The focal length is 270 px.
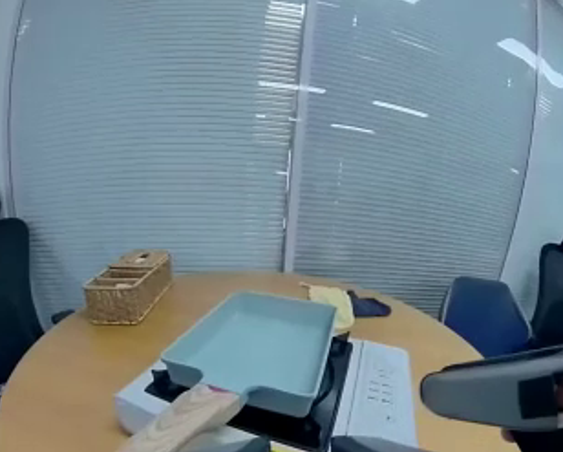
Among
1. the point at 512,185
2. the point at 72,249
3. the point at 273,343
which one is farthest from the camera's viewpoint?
the point at 512,185

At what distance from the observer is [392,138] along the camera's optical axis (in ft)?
3.251

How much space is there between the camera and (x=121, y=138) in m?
0.879

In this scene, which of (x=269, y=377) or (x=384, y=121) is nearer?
(x=269, y=377)

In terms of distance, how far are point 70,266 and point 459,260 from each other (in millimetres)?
1602

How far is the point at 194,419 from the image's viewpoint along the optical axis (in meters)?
0.141

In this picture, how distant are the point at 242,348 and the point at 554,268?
5.268ft

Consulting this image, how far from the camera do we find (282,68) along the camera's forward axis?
0.915m

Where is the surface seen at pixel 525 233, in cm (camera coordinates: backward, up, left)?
(-110.9, 3.8, -119.6)

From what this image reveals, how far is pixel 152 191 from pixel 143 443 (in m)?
0.913

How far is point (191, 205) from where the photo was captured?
0.939 meters

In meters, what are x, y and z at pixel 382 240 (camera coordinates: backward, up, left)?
(-1.041, -0.046, -0.392)

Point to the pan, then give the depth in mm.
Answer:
(254, 344), 315 mm

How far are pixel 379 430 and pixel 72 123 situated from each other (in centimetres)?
118.1

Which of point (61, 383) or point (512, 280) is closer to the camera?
point (61, 383)

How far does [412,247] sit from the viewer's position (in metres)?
1.060

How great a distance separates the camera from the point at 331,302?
0.653 meters

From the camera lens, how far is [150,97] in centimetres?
87.3
